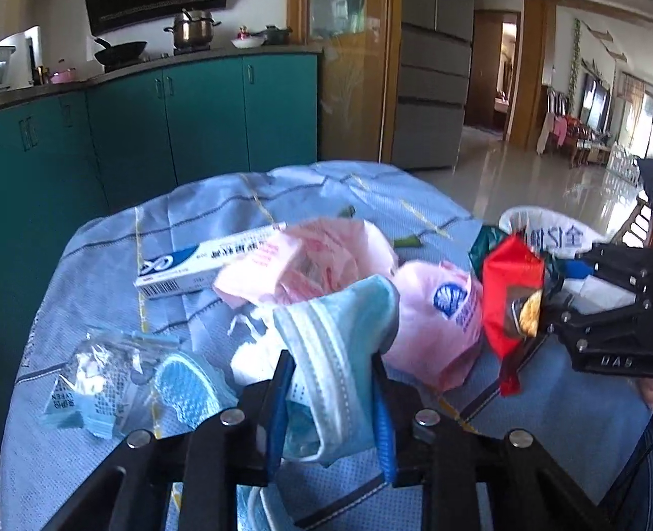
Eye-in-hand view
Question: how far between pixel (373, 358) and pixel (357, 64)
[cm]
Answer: 149.5 centimeters

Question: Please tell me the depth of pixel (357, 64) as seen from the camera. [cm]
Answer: 124.0 centimeters

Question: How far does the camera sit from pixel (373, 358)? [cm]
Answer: 10.9 centimeters

